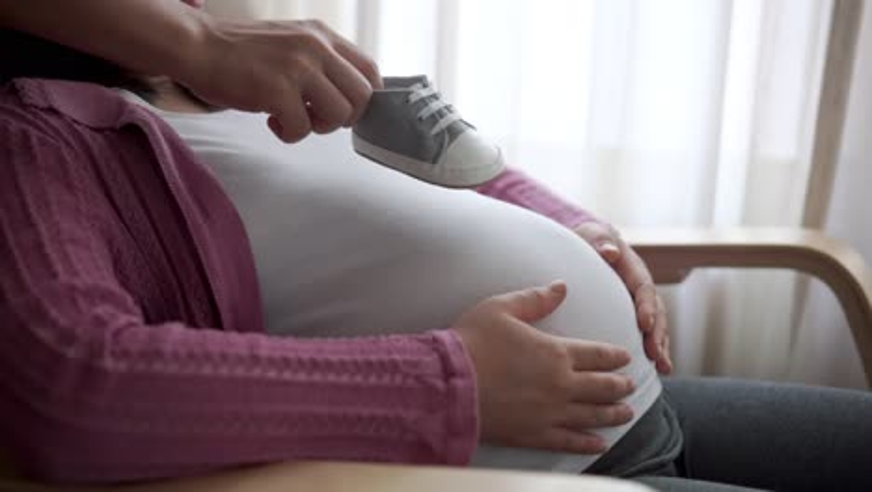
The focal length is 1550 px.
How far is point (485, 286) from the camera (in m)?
1.159
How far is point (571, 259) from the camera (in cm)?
122.5
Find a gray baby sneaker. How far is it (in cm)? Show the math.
Position in the image: (423, 136)
Opposite edges: (367, 107), (498, 174)
Apparent span = √((498 - 367)² + (174 - 107)²) = 147 px
Real span ≈ 10.5 cm
Distance from the camera = focal length × real span / apparent span = 1550 × 10.5 / 147 = 110.7 cm
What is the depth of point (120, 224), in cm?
105.4
